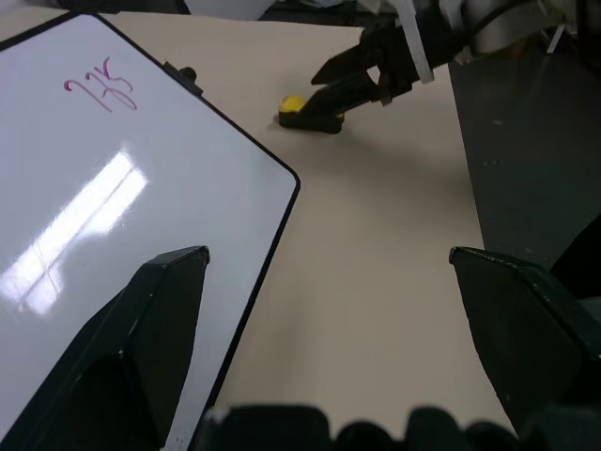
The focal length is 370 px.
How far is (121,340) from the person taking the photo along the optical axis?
2.36 inches

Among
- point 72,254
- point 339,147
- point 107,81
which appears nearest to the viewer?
point 72,254

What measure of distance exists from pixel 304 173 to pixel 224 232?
0.409ft

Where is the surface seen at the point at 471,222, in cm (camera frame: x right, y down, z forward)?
(14.8, -0.4, 32.1)

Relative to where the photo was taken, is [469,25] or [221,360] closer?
[221,360]

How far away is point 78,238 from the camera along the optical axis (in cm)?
18.4

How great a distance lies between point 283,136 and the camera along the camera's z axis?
1.222 feet

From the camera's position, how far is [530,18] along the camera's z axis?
10.05 inches

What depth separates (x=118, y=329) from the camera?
0.202ft

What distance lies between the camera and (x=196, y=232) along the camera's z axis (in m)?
0.229

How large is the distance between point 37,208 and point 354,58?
27.0 centimetres

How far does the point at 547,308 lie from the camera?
0.217 ft

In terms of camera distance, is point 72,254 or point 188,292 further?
point 72,254

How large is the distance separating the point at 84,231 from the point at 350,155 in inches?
9.74

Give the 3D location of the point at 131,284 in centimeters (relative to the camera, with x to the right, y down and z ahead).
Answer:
(-3.2, 1.1, 7.1)

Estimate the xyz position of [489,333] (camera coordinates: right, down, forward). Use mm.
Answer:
(43, 24, 84)

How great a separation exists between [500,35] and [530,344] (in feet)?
0.898

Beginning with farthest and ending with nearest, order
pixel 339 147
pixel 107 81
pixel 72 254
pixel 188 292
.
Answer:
pixel 339 147 > pixel 107 81 > pixel 72 254 > pixel 188 292

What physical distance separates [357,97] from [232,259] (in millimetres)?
190

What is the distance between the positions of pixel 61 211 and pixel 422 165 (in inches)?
11.93

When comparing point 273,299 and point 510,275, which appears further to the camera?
point 273,299

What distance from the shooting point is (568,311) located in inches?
2.55

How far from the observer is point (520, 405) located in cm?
7.3
